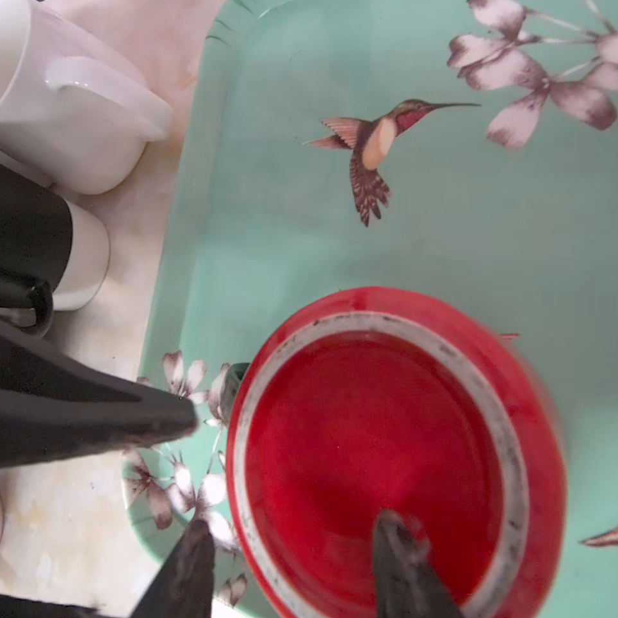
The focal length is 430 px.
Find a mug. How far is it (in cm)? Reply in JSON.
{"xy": [49, 93], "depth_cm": 23.8}
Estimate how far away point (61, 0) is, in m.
0.398
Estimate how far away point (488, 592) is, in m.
0.082
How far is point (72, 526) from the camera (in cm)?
27.0
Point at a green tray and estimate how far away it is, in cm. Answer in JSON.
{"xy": [558, 235], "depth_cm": 16.3}
